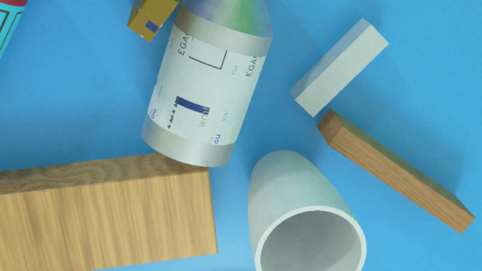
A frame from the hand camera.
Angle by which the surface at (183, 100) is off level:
27 degrees
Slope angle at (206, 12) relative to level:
47 degrees
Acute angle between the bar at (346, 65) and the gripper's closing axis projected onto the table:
44 degrees
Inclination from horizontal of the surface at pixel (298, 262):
87 degrees
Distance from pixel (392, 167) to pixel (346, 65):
7 centimeters
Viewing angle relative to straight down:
22 degrees
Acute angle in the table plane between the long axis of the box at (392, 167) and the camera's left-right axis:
36 degrees
